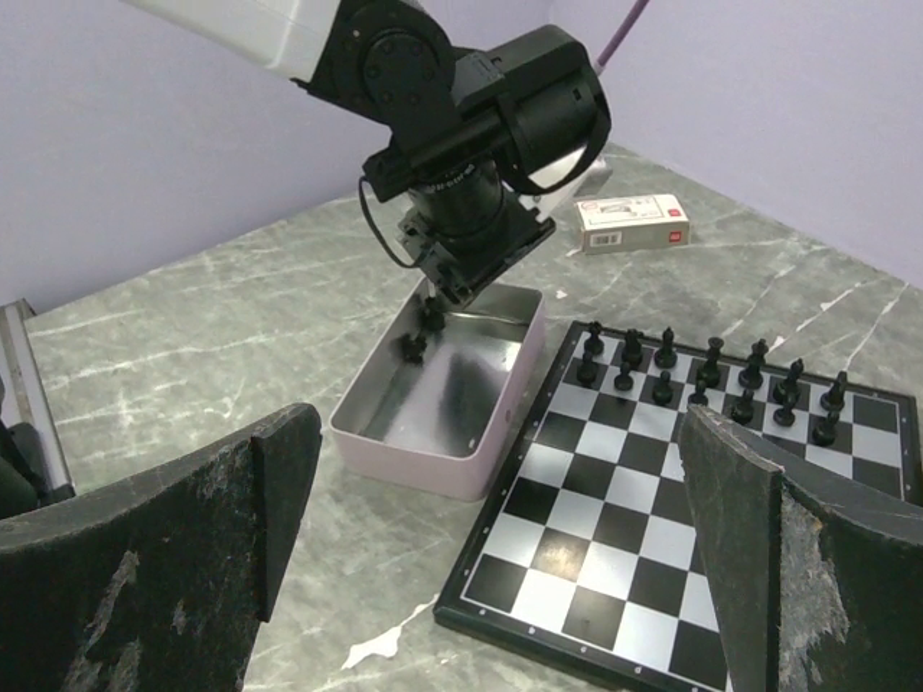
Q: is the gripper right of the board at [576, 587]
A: no
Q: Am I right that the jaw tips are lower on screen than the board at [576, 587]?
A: No.
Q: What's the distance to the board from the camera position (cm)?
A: 38.5 centimetres, roughly.
